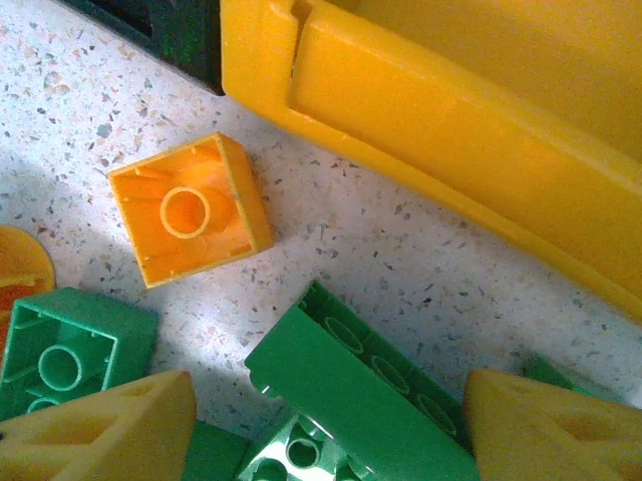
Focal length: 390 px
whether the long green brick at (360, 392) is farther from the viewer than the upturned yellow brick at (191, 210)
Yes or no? no
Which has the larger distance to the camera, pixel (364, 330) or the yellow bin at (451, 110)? pixel (364, 330)
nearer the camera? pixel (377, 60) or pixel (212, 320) pixel (377, 60)
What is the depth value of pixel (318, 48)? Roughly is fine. around 69 mm
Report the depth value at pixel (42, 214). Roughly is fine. around 128 mm
